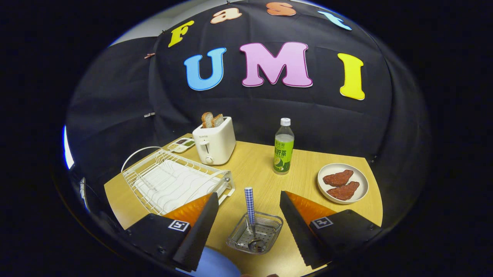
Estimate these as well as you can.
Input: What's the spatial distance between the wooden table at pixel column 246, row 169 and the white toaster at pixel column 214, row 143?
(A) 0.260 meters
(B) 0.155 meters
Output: (B) 0.155 meters
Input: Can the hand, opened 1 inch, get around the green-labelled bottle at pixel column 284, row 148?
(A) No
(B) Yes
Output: (A) No
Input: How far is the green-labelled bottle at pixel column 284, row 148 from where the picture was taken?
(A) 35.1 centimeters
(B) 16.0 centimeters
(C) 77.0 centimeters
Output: (A) 35.1 centimeters
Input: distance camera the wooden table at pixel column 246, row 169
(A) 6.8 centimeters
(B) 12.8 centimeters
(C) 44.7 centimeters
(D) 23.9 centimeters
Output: (C) 44.7 centimeters
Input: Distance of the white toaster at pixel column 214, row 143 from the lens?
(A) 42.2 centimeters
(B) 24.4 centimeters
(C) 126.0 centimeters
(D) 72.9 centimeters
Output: (A) 42.2 centimeters
